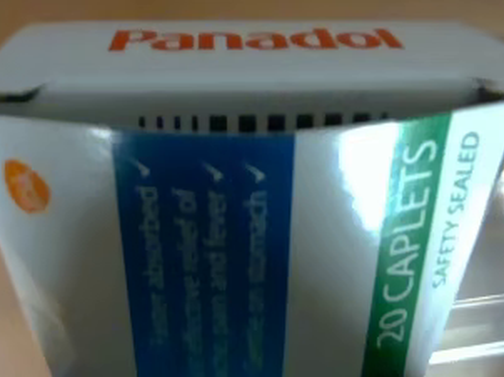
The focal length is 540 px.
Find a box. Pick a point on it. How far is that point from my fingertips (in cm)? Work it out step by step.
Where the fingertips would meet: at (242, 370), depth ≈ 9.5 cm
Box: at (236, 169), depth ≈ 4.7 cm
Forward = object depth − fingertip depth = 4.7 − 9.5 = -4.8 cm
Right of the fingertips ≈ 0.0 cm
Down from the fingertips ≈ -3.5 cm
Straight-line distance = √(forward² + right² + down²) = √((-4.8)² + 0.0² + (-3.5)²) = 5.9 cm
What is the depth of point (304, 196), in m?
0.05
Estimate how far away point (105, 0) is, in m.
0.26
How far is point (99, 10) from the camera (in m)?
0.26
